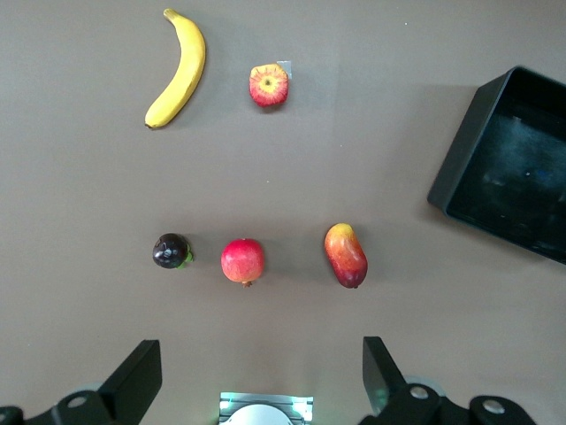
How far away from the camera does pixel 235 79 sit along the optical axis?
22.95 inches

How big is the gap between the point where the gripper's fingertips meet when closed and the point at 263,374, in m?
0.608

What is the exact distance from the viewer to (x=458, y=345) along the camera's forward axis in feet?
2.290

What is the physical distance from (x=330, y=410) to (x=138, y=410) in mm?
712

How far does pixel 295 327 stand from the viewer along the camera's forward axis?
0.686 metres

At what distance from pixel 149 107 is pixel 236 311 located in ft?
1.346

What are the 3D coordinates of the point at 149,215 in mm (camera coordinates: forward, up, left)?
(634, 1, 252)

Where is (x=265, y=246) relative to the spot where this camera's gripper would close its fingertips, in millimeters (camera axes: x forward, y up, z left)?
(484, 5, 27)

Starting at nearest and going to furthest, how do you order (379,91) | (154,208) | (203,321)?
1. (379,91)
2. (154,208)
3. (203,321)

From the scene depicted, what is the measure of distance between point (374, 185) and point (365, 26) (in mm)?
268

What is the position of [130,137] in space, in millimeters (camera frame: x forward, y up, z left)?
(602, 139, 274)

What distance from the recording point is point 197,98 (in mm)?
589

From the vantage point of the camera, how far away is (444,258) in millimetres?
656

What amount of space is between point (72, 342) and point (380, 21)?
32.90 inches

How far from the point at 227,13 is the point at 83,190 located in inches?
15.80

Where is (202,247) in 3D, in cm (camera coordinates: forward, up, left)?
(64.8, -5.9, 15.6)

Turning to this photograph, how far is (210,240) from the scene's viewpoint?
64.5cm

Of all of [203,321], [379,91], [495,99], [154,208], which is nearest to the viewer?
[495,99]

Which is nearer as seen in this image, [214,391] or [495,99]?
[495,99]

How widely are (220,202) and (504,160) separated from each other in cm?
51.9

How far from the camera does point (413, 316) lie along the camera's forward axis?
0.683 m

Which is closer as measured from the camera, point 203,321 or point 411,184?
point 411,184

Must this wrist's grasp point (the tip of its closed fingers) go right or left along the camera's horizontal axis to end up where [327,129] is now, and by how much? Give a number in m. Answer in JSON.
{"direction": "right", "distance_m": 0.084}

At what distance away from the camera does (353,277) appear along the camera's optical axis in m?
0.605

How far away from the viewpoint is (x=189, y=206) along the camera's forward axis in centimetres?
63.0

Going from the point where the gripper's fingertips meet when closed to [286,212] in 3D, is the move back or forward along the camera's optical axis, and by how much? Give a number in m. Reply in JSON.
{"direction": "forward", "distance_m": 0.470}
